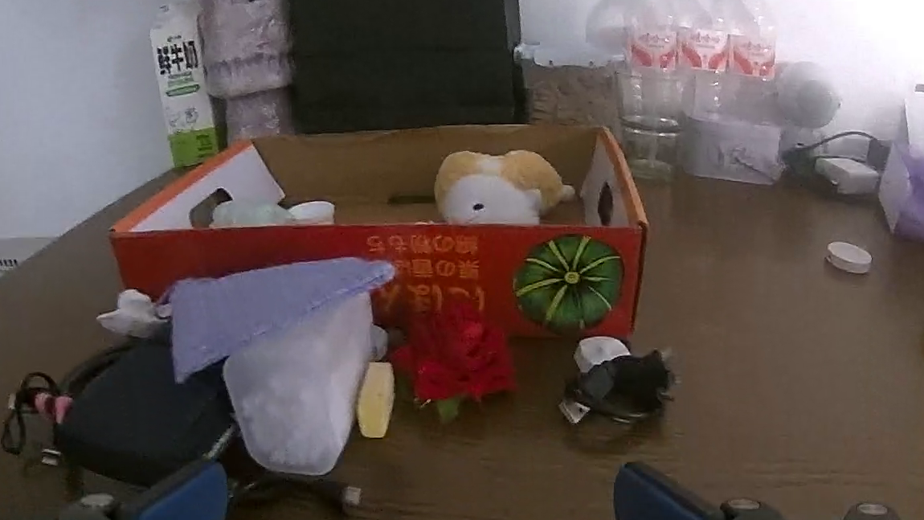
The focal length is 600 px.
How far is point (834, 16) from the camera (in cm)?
53.8
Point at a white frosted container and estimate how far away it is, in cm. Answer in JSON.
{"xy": [301, 395], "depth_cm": 23.7}
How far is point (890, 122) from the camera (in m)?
0.577
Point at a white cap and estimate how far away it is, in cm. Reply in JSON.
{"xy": [848, 256], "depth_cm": 38.5}
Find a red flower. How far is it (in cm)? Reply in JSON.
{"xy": [458, 359], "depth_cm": 28.4}
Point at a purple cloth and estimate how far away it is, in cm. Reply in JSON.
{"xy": [269, 311], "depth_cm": 23.8}
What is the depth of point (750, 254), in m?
0.416
